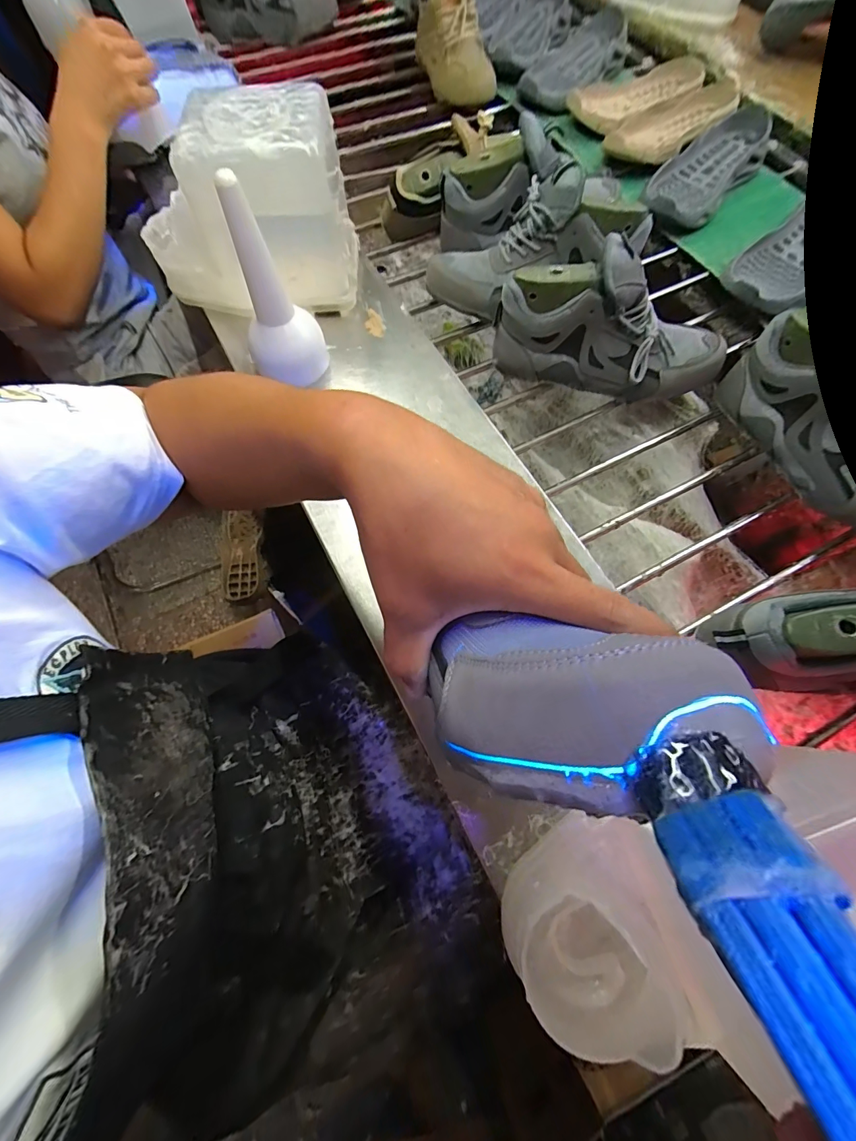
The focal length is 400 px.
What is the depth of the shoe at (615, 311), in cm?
47.0
